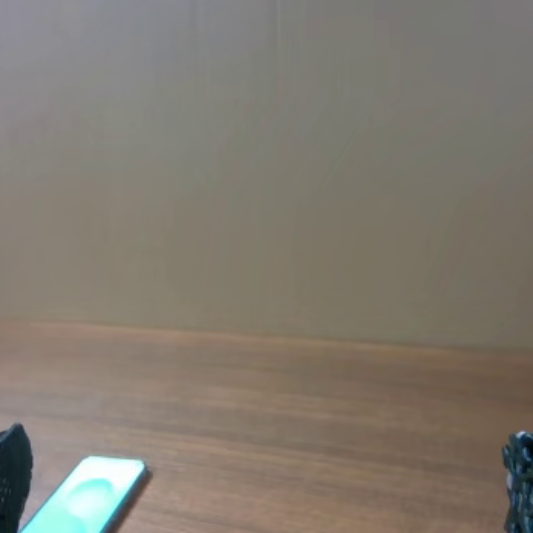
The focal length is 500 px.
1. Quick one: lateral offset from the jaws to the phone located at (69, 527)? Reply in plain English.
Probably 16.0 cm to the left.
2. up or down in the cam view to aim at the phone located at (69, 527)
Reply in plain English.
Should be down.
3. If we only count the gripper's forward direction, how far is the phone located at (69, 527) from the fingertips? Reply in plain English.
Approximately 19.8 cm.
